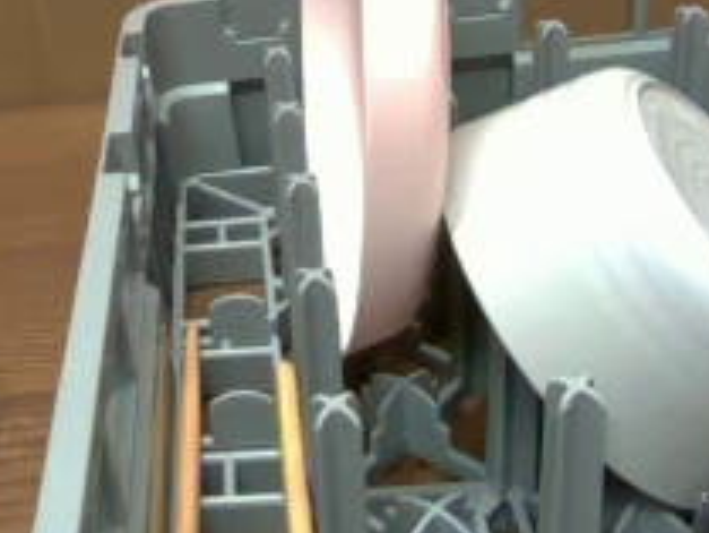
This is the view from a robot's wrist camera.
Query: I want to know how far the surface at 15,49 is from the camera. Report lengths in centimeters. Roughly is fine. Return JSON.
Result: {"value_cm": 60}
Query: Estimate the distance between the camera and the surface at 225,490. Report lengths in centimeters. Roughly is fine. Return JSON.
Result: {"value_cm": 34}
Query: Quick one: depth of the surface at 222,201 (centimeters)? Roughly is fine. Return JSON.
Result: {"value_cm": 48}
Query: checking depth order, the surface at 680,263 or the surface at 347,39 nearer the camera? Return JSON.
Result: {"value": "surface at 680,263"}
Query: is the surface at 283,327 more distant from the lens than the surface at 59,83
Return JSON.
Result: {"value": false}
